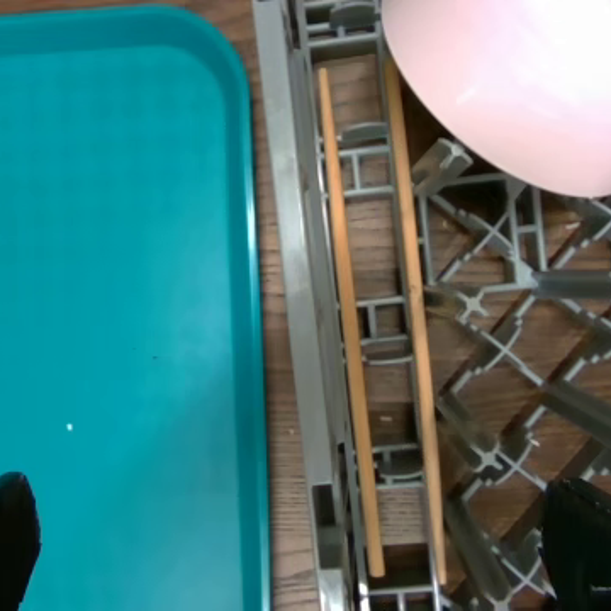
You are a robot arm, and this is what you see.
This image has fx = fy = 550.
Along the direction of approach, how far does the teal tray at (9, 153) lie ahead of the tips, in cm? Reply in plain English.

Roughly 22.3 centimeters.

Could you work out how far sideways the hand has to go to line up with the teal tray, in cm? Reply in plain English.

That's 14.9 centimeters to the left.

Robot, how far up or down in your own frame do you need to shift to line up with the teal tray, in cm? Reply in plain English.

You need 2.3 centimeters up.

